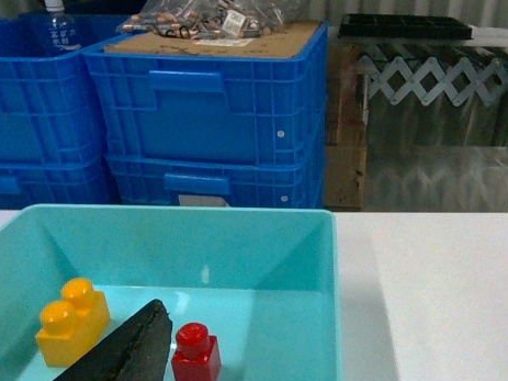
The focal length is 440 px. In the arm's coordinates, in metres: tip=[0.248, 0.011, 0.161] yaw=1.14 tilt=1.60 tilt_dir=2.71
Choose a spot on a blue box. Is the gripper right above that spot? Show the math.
Blue box: at (282, 293)
Spot straight below the gripper: below the image
Offset right in the image ≈ -0.039 m
Offset up in the image ≈ 0.297 m
Image right, in the arm's axes = (cos(yaw), sin(yaw)) = (cos(1.14), sin(1.14)) = (0.418, 0.909)
Image up, in the arm's axes = (-sin(yaw), cos(yaw)) = (-0.909, 0.418)
Move = offset right · image right + offset up · image up = -0.039 · (0.418, 0.909) + 0.297 · (-0.909, 0.418) = (-0.286, 0.089) m
Goal = tip + move = (0.248, 0.011) + (-0.286, 0.089) = (-0.038, 0.100) m
Length of the move = √((-0.286)² + 0.089²) = 0.300 m
Lined up (within 0.02 m)? 0.300 ≥ 0.02, so no
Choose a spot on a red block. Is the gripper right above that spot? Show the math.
Red block: at (195, 359)
Spot straight below the gripper: below the image
Offset right in the image ≈ -0.100 m
Offset up in the image ≈ 0.171 m
Image right, in the arm's axes = (cos(yaw), sin(yaw)) = (cos(1.14), sin(1.14)) = (0.418, 0.909)
Image up, in the arm's axes = (-sin(yaw), cos(yaw)) = (-0.909, 0.418)
Move = offset right · image right + offset up · image up = -0.100 · (0.418, 0.909) + 0.171 · (-0.909, 0.418) = (-0.197, -0.019) m
Goal = tip + move = (0.248, 0.011) + (-0.197, -0.019) = (0.051, -0.008) m
Length of the move = √((-0.197)² + (-0.019)²) = 0.198 m
Lined up (within 0.02 m)? 0.198 ≥ 0.02, so no
